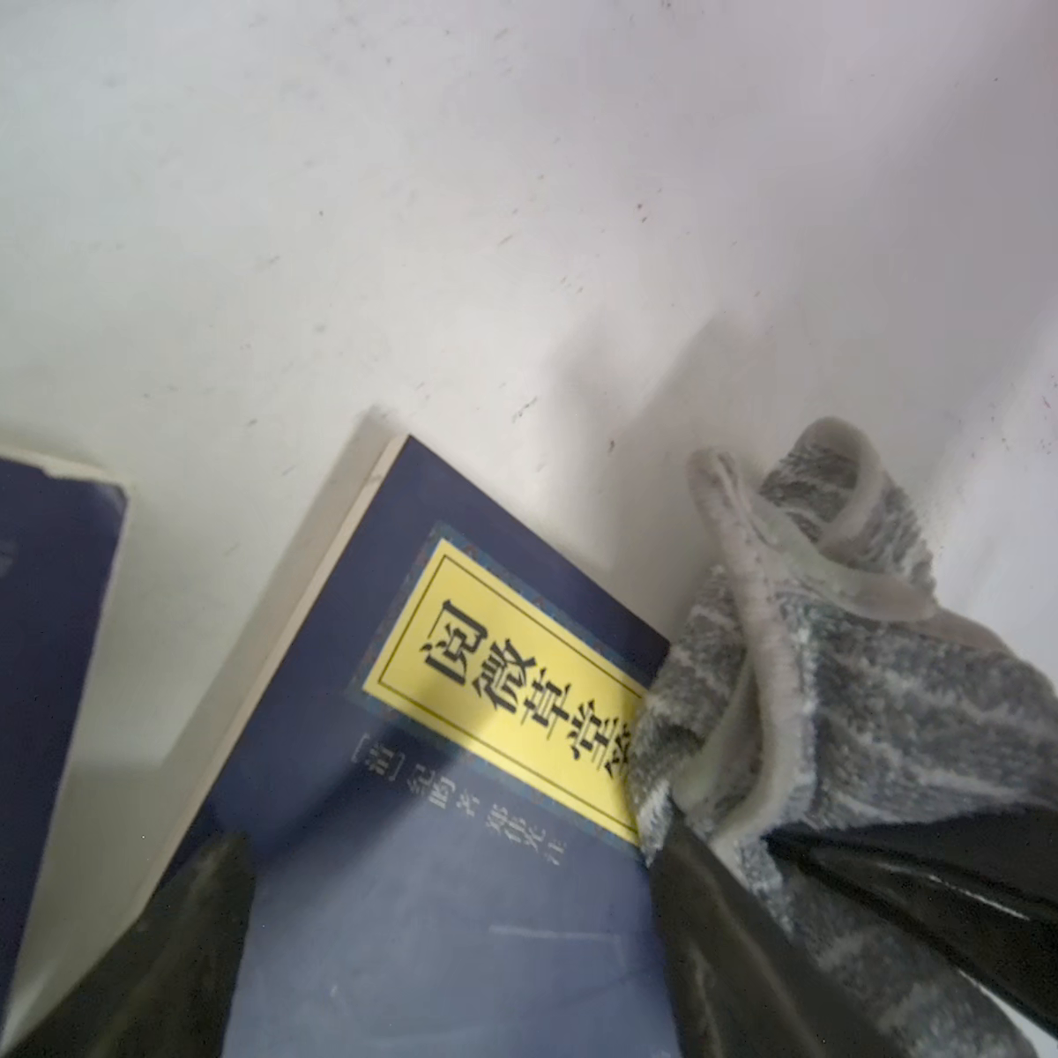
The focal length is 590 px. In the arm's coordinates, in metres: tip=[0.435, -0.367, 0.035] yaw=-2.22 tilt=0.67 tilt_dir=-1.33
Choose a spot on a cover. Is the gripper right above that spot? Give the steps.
Cover: pixel (333, 752)
Spot straight below the gripper: (402, 796)
Error right in the picture ≈ -0.013 m
Error up in the picture ≈ 0.010 m
Picture right, in the arm's axes = (cos(yaw), sin(yaw)) = (cos(-2.22), sin(-2.22)) = (-0.605, -0.797)
Picture up, in the arm's axes = (-sin(yaw), cos(yaw)) = (0.797, -0.605)
Move = error right × picture right + error up × picture up = -0.013 × (-0.605, -0.797) + 0.010 × (0.797, -0.605) = (0.016, 0.004) m
Goal = tip + move = (0.435, -0.367) + (0.016, 0.004) = (0.451, -0.363) m
Distance to move = √(0.016² + 0.004²) = 0.016 m
Lined up (within 0.02 m)? 0.016 < 0.02, so yes
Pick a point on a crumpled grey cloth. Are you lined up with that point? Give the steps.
Crumpled grey cloth: pixel (857, 688)
Spot straight below the gripper: (402, 796)
Error right in the picture ≈ 0.092 m
Error up in the picture ≈ 0.018 m
Picture right, in the arm's axes = (cos(yaw), sin(yaw)) = (cos(-2.22), sin(-2.22)) = (-0.605, -0.797)
Picture up, in the arm's axes = (-sin(yaw), cos(yaw)) = (0.797, -0.605)
Move = error right × picture right + error up × picture up = 0.092 × (-0.605, -0.797) + 0.018 × (0.797, -0.605) = (-0.041, -0.084) m
Goal = tip + move = (0.435, -0.367) + (-0.041, -0.084) = (0.394, -0.451) m
Distance to move = √((-0.041)² + (-0.084)²) = 0.093 m
Lined up (within 0.02 m)? 0.093 ≥ 0.02, so no
